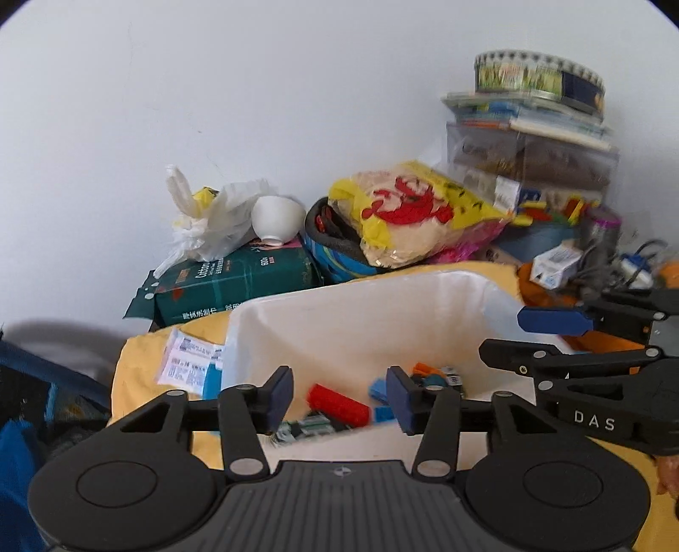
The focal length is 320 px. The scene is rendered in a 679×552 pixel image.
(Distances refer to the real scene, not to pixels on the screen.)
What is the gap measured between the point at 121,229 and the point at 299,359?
0.498 meters

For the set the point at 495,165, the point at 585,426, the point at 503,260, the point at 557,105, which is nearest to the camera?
the point at 585,426

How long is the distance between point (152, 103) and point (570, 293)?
29.58 inches

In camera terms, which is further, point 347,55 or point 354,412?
point 347,55

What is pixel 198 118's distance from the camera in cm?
46.8

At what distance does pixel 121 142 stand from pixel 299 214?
0.391m

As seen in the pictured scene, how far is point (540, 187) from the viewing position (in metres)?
0.465

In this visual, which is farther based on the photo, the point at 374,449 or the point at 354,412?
the point at 354,412

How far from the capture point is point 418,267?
0.458 metres

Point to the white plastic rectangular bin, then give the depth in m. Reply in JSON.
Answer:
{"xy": [339, 314], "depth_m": 0.320}

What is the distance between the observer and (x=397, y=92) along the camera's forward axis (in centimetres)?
52.2

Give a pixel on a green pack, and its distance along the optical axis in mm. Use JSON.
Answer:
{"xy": [238, 284], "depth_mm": 457}

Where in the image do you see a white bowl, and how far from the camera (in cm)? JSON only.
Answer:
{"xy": [278, 218], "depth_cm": 50.0}

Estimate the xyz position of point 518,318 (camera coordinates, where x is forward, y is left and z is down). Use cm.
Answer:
(19.7, -12.6, 1.1)

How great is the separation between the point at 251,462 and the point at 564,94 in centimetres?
53.9

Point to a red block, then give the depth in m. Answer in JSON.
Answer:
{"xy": [338, 404], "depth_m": 0.326}

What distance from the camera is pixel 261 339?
0.989ft

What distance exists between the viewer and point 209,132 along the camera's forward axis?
1.602ft

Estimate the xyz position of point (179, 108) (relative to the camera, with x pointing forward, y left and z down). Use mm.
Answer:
(446, 292, -355)

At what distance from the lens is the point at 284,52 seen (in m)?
0.436

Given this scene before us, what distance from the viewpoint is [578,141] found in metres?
0.325

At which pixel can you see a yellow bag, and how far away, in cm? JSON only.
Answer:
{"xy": [419, 212], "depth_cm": 41.4}
